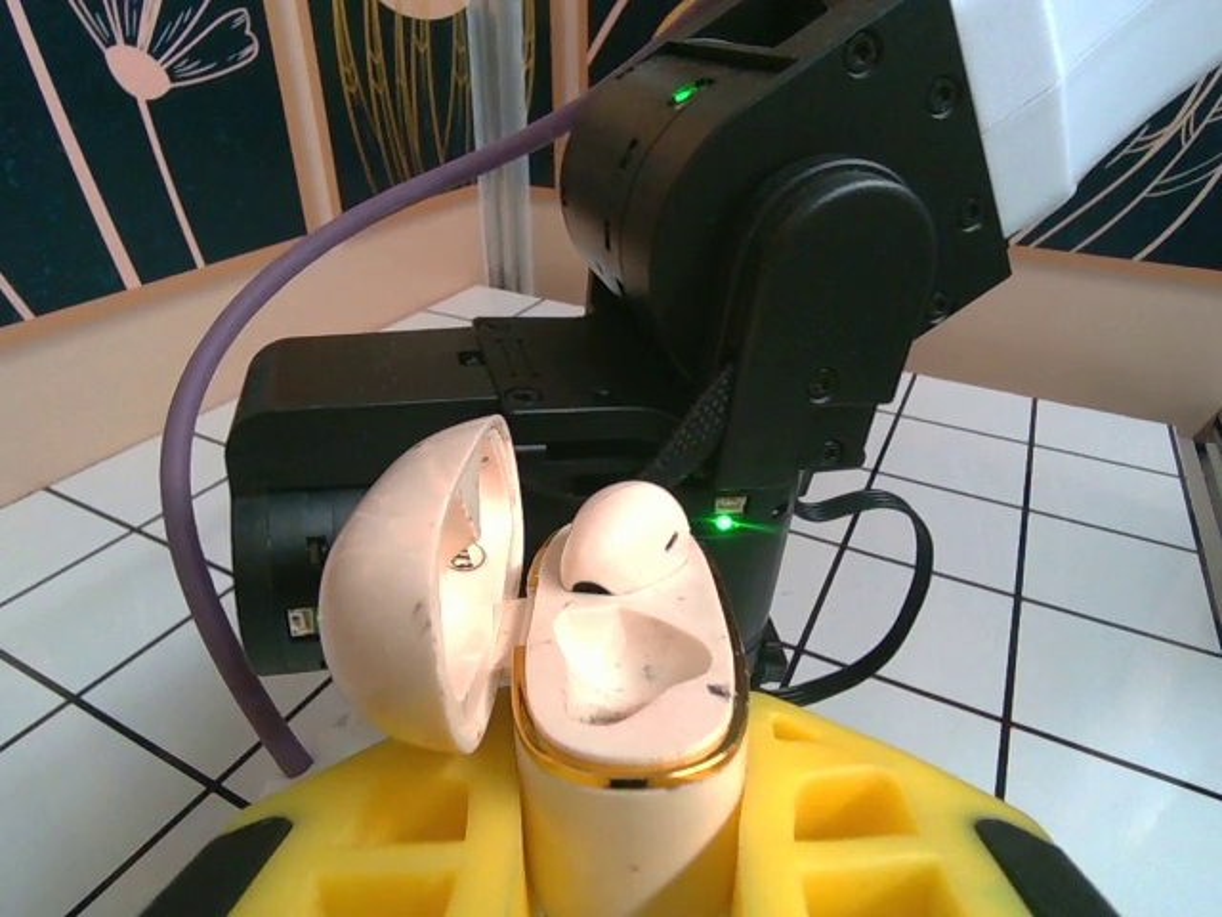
- the cream case at (x=617, y=658) depth estimate: 7.9 centimetres
- true width of the seated cream earbud at (x=631, y=535): 1.5 centimetres
- direct distance the seated cream earbud at (x=631, y=535)–the lid at (x=422, y=574): 3.1 centimetres
